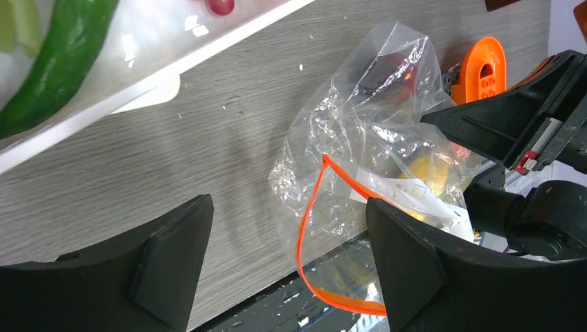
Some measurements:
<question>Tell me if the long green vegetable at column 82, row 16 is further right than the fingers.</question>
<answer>no</answer>
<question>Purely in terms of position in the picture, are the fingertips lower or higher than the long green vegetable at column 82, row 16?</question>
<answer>lower</answer>
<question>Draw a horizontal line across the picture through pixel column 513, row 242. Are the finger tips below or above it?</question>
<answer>above</answer>
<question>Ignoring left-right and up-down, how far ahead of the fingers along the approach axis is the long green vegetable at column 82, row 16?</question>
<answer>7.7 cm</answer>
